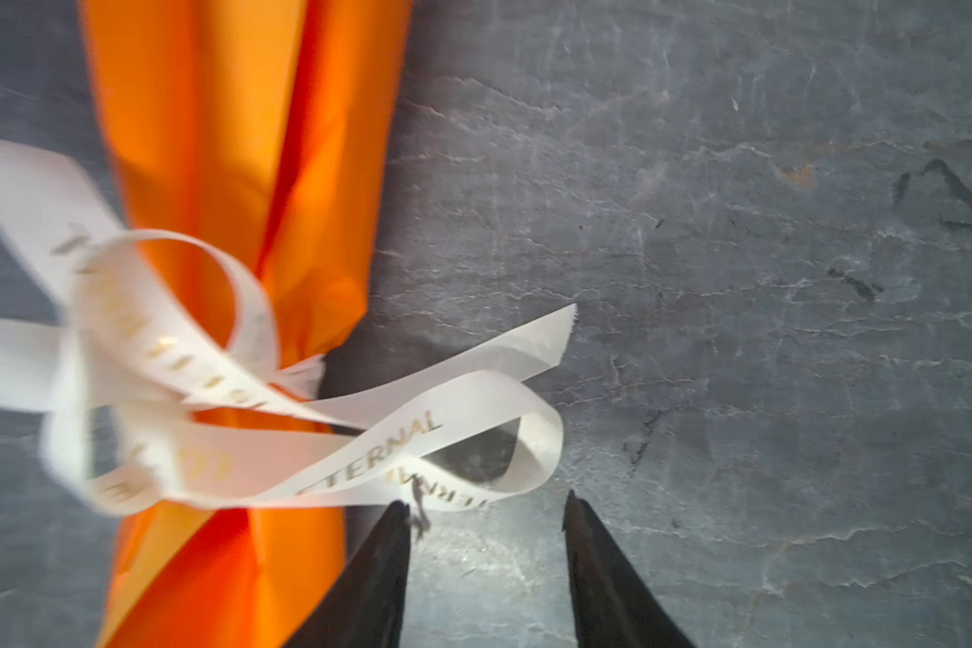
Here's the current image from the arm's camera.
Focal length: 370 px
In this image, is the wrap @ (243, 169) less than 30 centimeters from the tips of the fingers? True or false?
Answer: True.
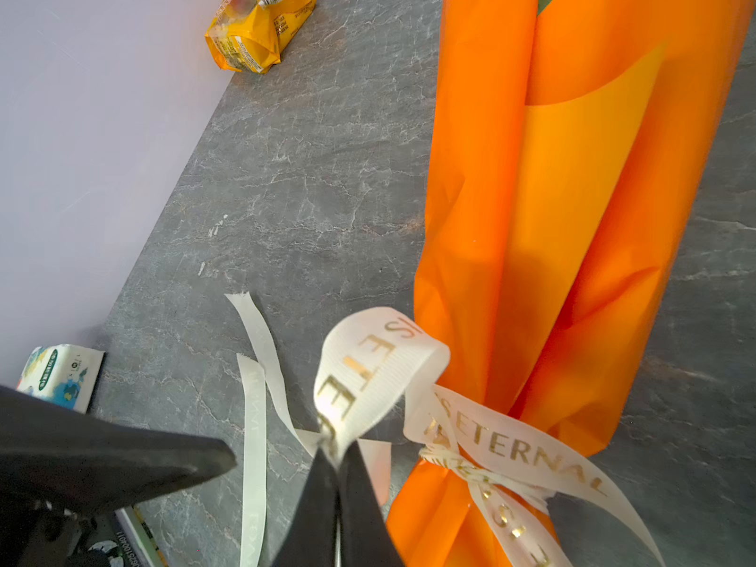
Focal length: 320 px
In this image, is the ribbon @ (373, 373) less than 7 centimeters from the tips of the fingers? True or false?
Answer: True.
